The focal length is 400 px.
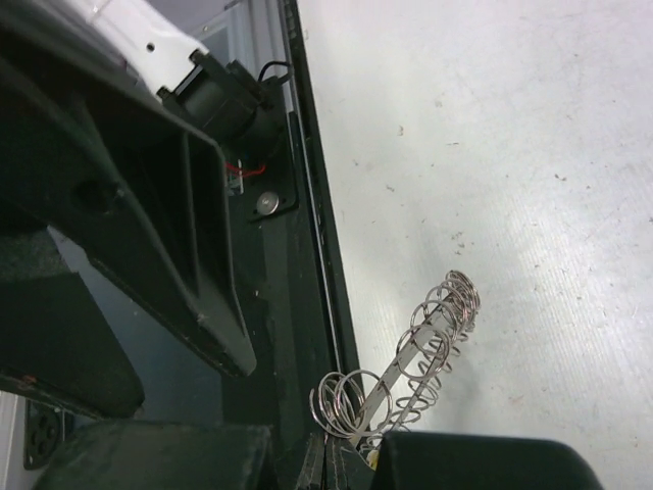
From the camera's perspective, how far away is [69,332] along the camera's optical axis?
4.94 inches

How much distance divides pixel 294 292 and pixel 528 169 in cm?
24.8

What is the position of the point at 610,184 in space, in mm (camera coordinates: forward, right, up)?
(315, 227, 47)

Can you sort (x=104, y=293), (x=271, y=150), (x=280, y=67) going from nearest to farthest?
1. (x=271, y=150)
2. (x=280, y=67)
3. (x=104, y=293)

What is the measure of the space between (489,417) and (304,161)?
0.31m

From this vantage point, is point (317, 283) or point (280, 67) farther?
point (280, 67)

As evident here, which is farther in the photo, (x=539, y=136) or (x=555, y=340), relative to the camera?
(x=539, y=136)

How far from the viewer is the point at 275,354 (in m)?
0.41

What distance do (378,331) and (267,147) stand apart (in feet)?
0.78

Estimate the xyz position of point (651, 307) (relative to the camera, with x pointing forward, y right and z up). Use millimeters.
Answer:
(286, 236, -46)

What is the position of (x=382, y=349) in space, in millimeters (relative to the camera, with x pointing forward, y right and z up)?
(368, 53, -97)

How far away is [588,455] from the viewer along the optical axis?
28.2 cm

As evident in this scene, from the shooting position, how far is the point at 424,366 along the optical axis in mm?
346

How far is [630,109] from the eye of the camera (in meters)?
0.32

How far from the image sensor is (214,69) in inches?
14.45

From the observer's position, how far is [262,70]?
50.9 cm

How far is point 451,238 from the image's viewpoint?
363mm

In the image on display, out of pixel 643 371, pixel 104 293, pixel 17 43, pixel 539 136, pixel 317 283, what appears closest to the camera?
pixel 17 43

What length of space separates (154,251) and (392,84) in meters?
0.40

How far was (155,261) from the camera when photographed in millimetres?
96

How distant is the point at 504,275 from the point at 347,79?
10.96 inches

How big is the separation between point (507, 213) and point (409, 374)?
0.16 metres

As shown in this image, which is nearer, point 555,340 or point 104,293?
point 555,340
